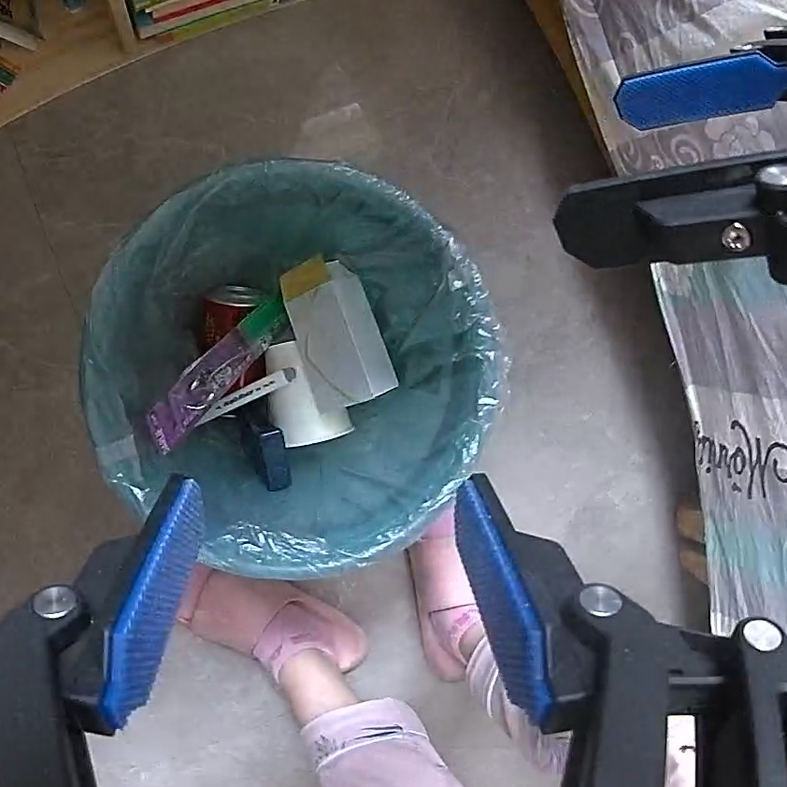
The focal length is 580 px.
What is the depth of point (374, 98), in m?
0.595
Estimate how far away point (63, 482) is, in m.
0.544
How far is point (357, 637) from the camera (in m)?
0.582
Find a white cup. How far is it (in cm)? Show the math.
Position in the image: (297, 415)
Endpoints: (269, 346), (323, 441)
Size in the image = sqrt((323 - 269)**2 + (441 - 346)**2) = 109 px
Physical size ~ 9.1 cm
Distance = focal length * physical size / size in the image = 580 * 9.1 / 109 = 48.4 cm
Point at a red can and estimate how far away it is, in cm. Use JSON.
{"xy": [224, 306], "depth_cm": 49.0}
